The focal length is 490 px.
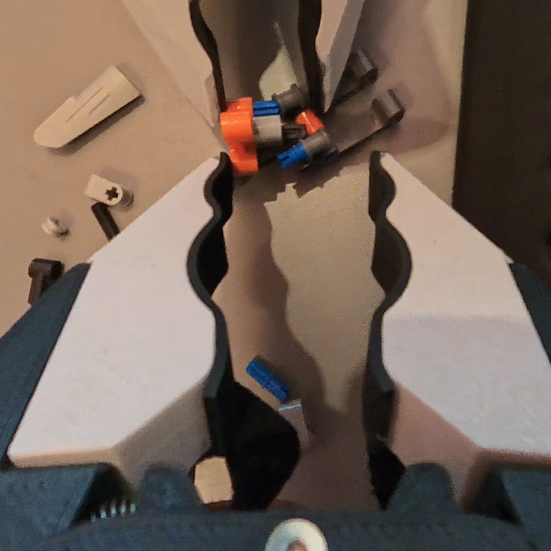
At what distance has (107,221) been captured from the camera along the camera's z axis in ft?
0.568

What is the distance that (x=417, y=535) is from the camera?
0.054m

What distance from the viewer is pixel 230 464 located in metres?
0.115

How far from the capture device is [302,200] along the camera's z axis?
167mm

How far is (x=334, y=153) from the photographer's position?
158mm

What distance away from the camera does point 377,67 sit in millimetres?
156

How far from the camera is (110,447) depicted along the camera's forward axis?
6.7 cm

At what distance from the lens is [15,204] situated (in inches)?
7.23
